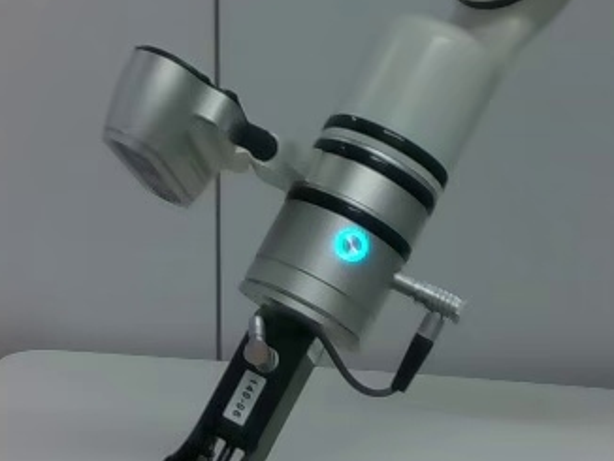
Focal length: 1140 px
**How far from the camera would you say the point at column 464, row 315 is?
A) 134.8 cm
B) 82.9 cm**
B

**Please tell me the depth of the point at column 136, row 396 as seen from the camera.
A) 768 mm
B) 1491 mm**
A

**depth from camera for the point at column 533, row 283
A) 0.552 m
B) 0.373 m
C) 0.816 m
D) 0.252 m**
C

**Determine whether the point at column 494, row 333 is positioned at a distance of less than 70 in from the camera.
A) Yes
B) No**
A

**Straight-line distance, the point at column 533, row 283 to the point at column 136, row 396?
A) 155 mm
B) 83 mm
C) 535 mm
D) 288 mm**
D

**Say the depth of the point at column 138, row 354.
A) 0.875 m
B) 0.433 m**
A

